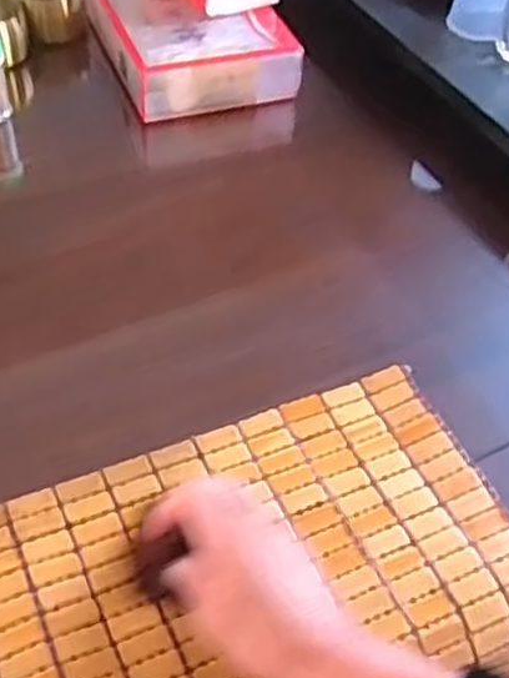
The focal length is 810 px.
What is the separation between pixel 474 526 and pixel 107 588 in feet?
0.794

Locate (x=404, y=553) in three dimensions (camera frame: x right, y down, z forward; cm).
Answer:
(9.7, 13.8, 51.8)

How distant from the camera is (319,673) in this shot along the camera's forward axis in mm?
394

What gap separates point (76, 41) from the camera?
0.922 metres

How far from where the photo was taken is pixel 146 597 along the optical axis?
48.7cm

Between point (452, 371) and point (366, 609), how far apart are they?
0.230m

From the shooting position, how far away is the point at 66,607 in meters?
0.478

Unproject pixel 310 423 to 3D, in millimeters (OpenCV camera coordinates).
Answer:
(40, 61, 579)

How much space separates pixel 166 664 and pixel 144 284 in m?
0.342

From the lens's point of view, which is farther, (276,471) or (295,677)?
(276,471)

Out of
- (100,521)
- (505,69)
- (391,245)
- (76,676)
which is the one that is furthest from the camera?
(505,69)

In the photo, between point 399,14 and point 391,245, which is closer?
point 391,245

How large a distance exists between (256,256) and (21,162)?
31.9cm

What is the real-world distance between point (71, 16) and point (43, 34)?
1.45 inches

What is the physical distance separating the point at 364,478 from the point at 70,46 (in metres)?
0.633

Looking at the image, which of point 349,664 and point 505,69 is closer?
point 349,664

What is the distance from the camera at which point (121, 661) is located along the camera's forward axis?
459 mm

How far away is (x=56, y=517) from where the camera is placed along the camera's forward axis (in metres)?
0.515

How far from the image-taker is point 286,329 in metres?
0.691

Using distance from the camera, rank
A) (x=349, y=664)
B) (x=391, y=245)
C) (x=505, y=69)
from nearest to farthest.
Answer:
(x=349, y=664) < (x=391, y=245) < (x=505, y=69)

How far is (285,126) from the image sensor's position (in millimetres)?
867

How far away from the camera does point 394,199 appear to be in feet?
2.358

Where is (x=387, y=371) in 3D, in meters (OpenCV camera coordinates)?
(0.099, 0.025, 0.610)
